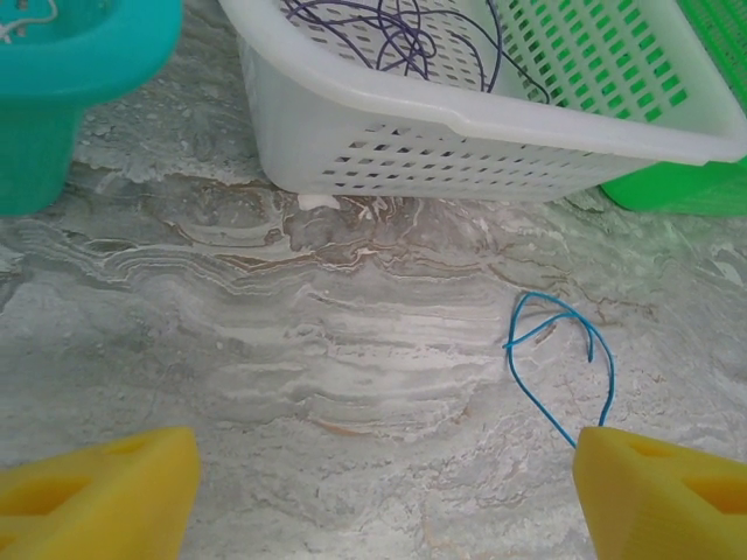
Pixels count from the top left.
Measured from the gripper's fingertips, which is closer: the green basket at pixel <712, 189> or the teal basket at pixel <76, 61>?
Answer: The teal basket.
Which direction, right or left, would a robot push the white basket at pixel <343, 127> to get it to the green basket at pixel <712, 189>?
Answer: Right.
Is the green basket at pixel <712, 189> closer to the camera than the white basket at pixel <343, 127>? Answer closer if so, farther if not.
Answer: Farther.
